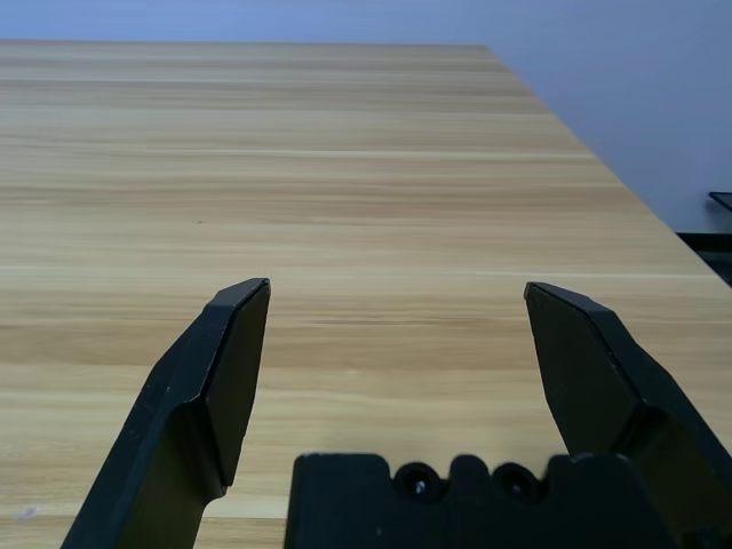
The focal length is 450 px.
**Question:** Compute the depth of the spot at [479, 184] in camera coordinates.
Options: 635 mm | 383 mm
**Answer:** 383 mm

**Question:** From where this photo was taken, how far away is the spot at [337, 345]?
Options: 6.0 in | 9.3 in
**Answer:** 9.3 in

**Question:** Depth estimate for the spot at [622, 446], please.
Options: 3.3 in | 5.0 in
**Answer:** 3.3 in

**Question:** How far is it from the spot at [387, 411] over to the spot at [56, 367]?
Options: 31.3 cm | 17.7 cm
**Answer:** 17.7 cm

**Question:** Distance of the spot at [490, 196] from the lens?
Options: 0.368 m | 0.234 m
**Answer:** 0.368 m

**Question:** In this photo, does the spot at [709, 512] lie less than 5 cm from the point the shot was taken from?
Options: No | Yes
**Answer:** No

